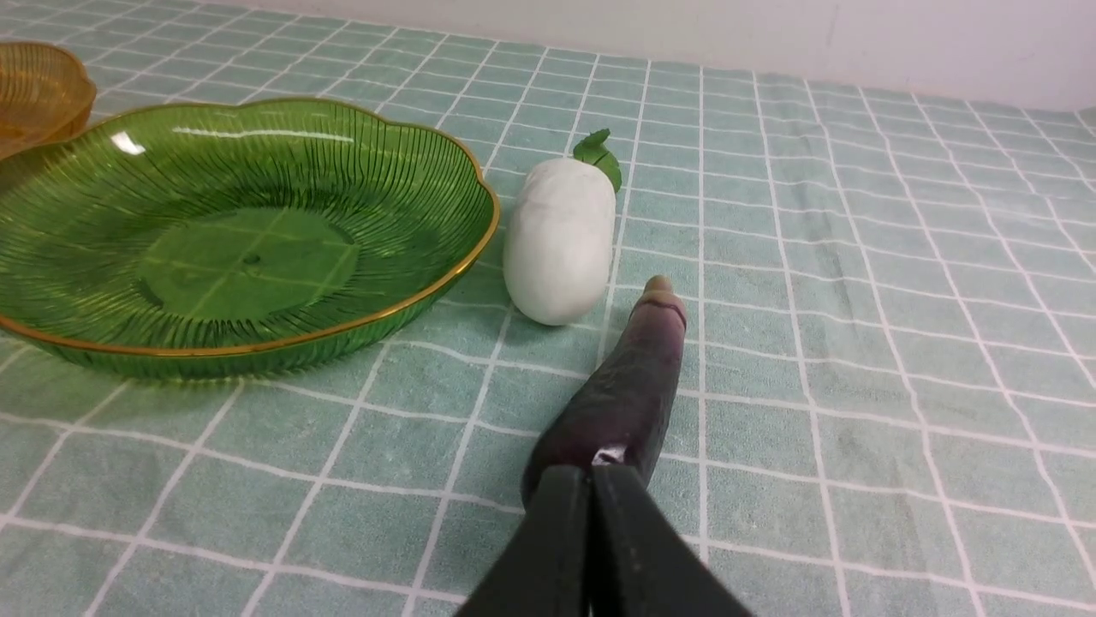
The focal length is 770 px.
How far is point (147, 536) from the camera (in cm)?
26.4
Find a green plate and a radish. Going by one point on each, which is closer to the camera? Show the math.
Green plate: at (234, 238), depth ≈ 41.8 cm
Radish: at (557, 251), depth ≈ 35.4 cm
Depths: 35.4 < 41.8
Closer to the camera: radish
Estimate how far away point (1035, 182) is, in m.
0.574
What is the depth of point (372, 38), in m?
0.708
